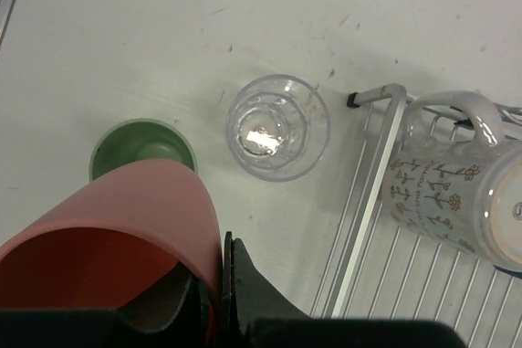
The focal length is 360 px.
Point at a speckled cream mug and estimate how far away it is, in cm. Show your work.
Position in the image: (455, 193)
Opposite edges: (451, 91), (451, 245)
Span in the image = 245 - 91 = 154 px
Physical span ≈ 11.0 cm
Depth = focal length × physical span / span in the image = 360 × 11.0 / 154 = 25.7 cm
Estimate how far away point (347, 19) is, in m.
0.356
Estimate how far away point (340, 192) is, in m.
0.379
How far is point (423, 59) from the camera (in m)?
0.370
